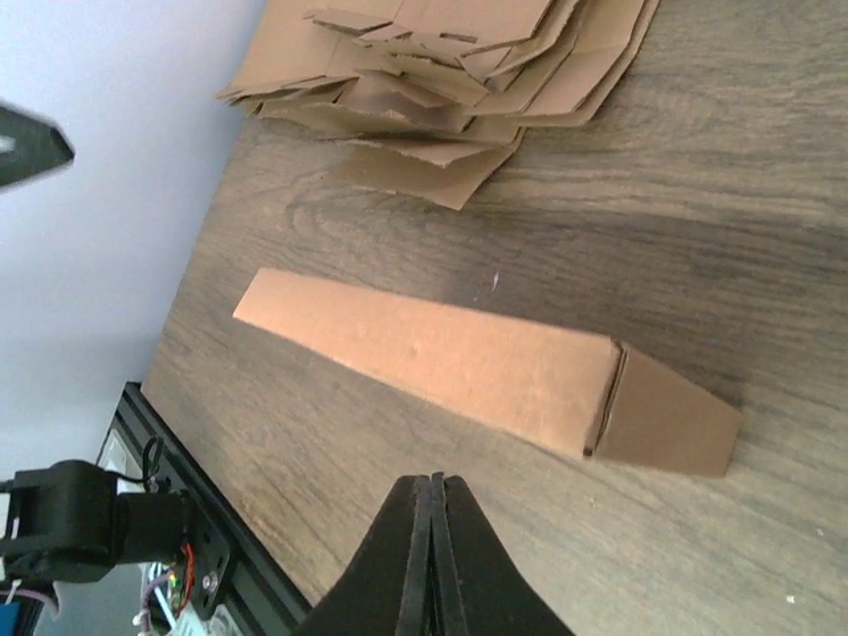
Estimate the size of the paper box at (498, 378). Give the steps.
Physical span ≈ 20.4 cm
Opposite edges: (272, 333), (738, 427)
Span in the image = √((738 − 272)² + (427 − 333)²) = 475 px
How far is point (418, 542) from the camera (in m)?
0.069
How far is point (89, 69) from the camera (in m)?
0.619
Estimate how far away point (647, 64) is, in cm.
29.9
